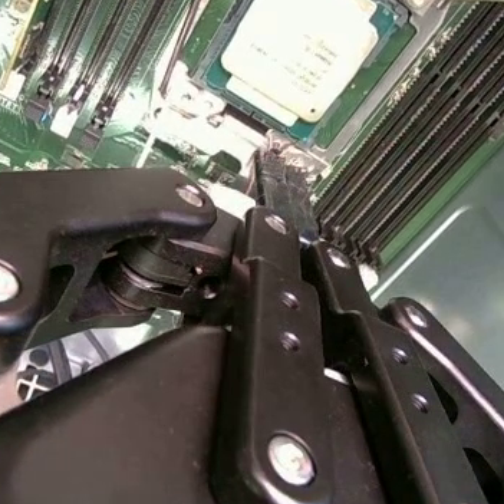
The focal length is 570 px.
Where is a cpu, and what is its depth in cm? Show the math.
Location: (306, 40)
Edges: (248, 8), (355, 75)
Size in pixels = sqrt((355 - 248)^2 + (75 - 8)^2) = 126 px
Real size: about 4.4 cm
Distance from the camera = focal length * real size / size in pixels = 570 * 4.4 / 126 = 19.9 cm
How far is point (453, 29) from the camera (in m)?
0.197
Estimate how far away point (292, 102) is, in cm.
20.5
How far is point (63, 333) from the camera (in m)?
0.106
